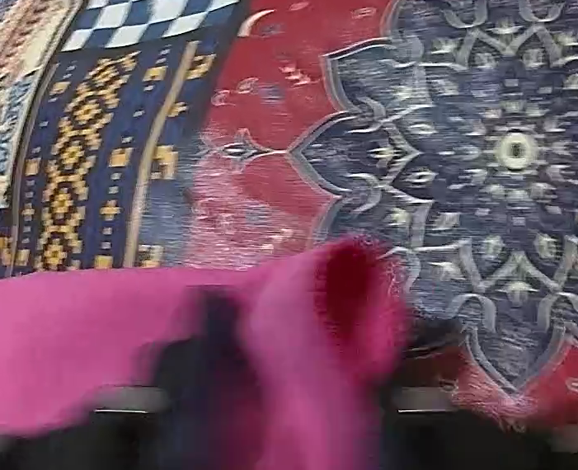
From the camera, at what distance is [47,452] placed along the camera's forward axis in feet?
0.234

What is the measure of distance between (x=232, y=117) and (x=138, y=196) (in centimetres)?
4.3

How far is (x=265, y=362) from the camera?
10.0 cm

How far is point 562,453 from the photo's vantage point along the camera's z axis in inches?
2.73

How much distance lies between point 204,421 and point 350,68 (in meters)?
0.122

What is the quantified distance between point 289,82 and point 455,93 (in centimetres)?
5.6

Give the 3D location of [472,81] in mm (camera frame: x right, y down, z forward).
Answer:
(57, -46, 143)

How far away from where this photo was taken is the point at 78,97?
0.660 ft

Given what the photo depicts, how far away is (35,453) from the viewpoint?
0.071 m

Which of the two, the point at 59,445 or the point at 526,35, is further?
the point at 526,35

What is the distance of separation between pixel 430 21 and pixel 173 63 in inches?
3.93

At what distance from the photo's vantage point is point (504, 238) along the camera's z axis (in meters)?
0.128

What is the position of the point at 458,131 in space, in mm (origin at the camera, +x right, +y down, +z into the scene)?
(50, -30, 142)

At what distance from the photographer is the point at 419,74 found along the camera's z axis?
0.493 ft

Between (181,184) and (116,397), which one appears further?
(181,184)

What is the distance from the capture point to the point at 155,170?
0.172 meters

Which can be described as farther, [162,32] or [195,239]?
[162,32]

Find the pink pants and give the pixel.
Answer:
[39, 417]
